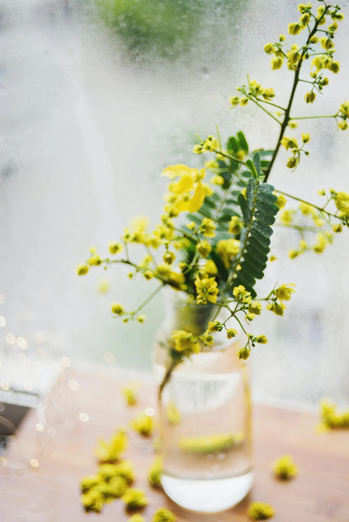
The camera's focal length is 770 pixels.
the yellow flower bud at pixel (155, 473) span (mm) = 24
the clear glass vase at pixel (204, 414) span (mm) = 152
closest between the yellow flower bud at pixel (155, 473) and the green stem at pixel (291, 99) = green stem
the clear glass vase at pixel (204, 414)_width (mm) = 65
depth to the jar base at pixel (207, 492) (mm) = 561
